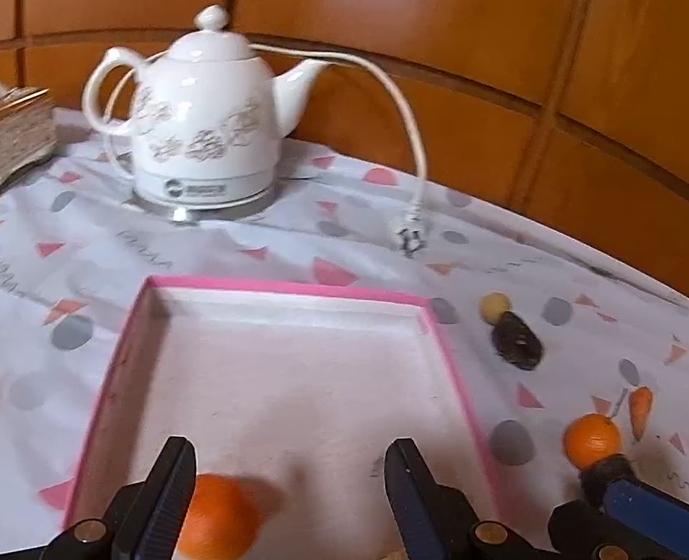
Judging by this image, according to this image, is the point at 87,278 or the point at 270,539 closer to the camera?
the point at 270,539

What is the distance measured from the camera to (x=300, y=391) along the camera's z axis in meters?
0.244

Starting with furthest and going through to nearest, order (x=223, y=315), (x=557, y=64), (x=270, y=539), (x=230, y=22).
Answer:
(x=230, y=22) → (x=557, y=64) → (x=223, y=315) → (x=270, y=539)

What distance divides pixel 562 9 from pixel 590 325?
1.115 ft

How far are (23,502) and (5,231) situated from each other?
292 millimetres

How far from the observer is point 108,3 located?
447 mm

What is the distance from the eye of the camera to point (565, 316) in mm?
374

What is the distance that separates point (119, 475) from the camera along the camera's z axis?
0.173 metres

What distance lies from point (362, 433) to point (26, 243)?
0.327 m

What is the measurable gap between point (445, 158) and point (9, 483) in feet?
1.690

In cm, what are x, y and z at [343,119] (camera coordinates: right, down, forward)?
(0.3, -19.2, 49.9)

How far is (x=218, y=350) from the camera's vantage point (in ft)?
0.846

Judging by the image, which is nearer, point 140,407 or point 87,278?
point 140,407

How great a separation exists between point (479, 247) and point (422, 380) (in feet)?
0.761

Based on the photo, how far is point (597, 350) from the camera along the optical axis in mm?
365

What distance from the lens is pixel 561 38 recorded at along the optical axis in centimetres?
39.1

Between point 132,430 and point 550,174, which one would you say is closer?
point 132,430

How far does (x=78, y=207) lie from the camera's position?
0.363 metres

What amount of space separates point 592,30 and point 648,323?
1.120 feet

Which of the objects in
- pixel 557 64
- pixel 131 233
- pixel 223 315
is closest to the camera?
pixel 223 315

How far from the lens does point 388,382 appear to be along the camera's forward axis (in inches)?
10.41

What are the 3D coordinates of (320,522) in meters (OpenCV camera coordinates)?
(-0.009, 0.112, 0.180)

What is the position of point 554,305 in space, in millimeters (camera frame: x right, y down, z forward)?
(198, 19, 376)
